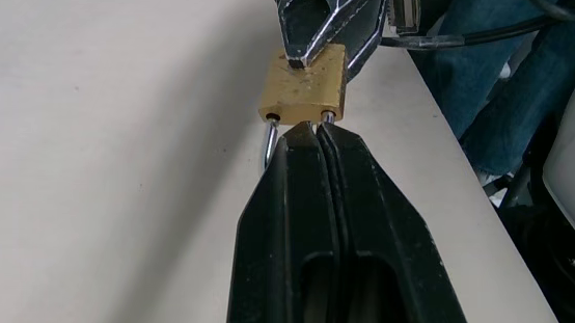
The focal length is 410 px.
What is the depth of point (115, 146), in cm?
29.0
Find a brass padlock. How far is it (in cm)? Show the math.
Position in the image: (303, 87)
Opposite edges: (259, 107), (343, 104)
Size in pixels = √((343 − 259)² + (107 − 104)²) = 84 px
Real size ≈ 2.3 cm
Depth = focal length × real size ÷ size in pixels = 410 × 2.3 ÷ 84 = 11.2 cm
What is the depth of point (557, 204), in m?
0.279
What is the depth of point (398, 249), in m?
0.061
